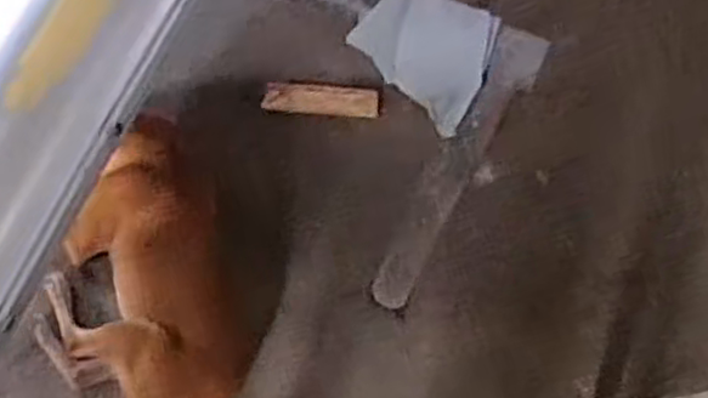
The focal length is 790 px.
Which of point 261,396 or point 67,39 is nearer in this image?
point 67,39

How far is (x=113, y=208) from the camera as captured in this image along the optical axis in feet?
4.125

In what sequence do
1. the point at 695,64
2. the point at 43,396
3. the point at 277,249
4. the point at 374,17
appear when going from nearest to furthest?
the point at 374,17 → the point at 43,396 → the point at 277,249 → the point at 695,64

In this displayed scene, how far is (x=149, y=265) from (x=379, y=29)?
0.562 m

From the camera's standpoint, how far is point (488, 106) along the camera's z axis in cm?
96.7

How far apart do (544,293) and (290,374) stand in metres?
0.435

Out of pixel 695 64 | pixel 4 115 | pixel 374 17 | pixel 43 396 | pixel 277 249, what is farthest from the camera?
pixel 695 64

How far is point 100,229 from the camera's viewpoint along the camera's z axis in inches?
49.63

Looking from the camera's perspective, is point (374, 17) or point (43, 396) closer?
point (374, 17)

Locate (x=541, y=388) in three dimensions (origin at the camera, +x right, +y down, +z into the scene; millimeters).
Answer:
(299, 306, 1296)

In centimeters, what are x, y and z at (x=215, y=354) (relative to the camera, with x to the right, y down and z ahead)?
(-21.7, 24.4, 121.9)

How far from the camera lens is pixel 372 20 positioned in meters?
0.955

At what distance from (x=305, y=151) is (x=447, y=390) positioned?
50.8 centimetres

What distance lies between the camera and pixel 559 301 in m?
1.321

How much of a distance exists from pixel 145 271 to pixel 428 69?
588 mm

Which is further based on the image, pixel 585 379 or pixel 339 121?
pixel 339 121

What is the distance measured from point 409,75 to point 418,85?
0.016 meters

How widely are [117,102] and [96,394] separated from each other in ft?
2.269

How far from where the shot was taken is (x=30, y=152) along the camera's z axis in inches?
24.80

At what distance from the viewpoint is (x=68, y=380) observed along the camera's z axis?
48.32 inches

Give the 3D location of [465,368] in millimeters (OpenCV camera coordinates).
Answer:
(179, 274, 1293)

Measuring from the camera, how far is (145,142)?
1289 mm

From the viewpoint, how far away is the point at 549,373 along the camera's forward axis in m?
1.303
